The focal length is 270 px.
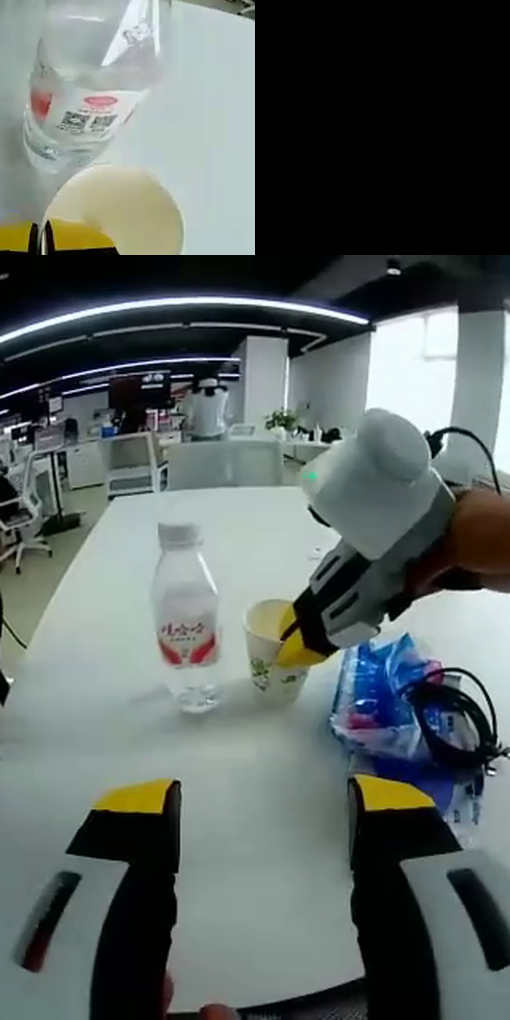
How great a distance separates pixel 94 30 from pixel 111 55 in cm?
1.1

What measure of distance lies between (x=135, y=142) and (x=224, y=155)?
107 mm

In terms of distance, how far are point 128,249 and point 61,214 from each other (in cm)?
3.5

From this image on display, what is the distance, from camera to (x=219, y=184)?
25.5 cm

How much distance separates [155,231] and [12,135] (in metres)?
0.13

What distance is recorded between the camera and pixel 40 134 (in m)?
0.14

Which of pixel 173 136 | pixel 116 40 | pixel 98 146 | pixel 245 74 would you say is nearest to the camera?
pixel 116 40

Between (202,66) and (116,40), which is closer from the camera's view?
(116,40)

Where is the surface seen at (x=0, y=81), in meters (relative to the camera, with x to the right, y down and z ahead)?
(-0.106, -0.039, 0.209)

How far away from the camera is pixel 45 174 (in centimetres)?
18.9

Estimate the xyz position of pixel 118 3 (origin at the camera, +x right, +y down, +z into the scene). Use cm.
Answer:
(-0.1, -4.1, 8.5)

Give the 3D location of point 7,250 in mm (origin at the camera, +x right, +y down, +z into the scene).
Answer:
(-36, 42, 76)

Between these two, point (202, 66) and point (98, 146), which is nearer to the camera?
point (98, 146)

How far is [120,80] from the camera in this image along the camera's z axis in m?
0.10

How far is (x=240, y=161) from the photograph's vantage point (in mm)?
283

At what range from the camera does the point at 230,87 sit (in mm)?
341

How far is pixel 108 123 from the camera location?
0.418 ft

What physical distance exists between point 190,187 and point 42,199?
5.12 inches

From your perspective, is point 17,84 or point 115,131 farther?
point 17,84

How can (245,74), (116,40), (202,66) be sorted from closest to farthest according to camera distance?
(116,40), (202,66), (245,74)

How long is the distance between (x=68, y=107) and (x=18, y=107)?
0.11 m

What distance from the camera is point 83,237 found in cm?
9.1

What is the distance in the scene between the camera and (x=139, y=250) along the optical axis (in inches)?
4.60
